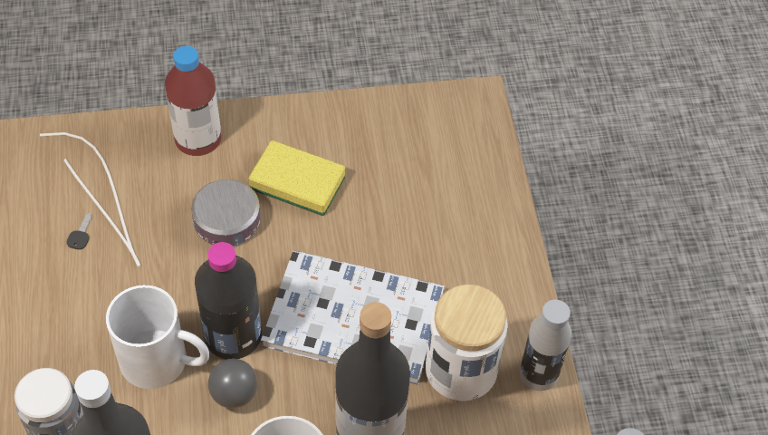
Q: What is the distance between the camera and the mug at (146, 324)?
A: 151cm
Q: Which has the larger depth value, the jar at (47, 403) or pixel (297, 82)?
A: pixel (297, 82)
Q: How far away does the can at (225, 212) sit from the point where this was shot?
A: 158cm
